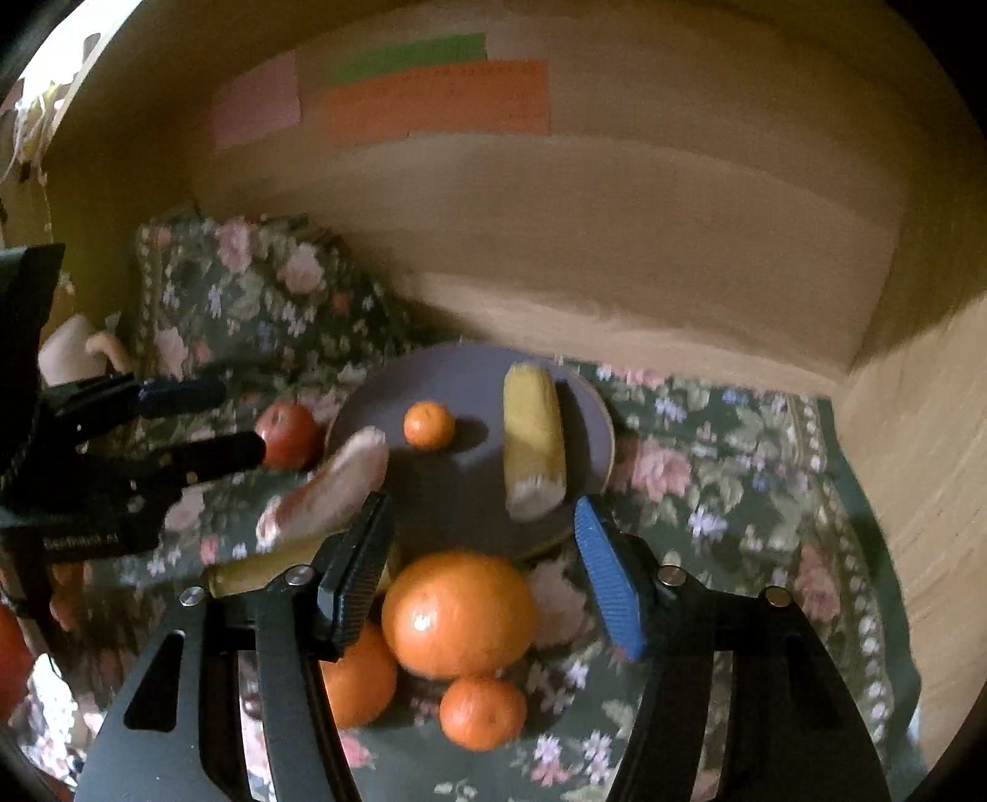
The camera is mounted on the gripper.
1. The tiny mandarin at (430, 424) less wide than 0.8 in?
no
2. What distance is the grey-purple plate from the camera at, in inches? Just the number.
9.1
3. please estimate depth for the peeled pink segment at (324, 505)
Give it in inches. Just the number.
7.3
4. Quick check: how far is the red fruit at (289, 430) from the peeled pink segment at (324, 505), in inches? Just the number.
2.9
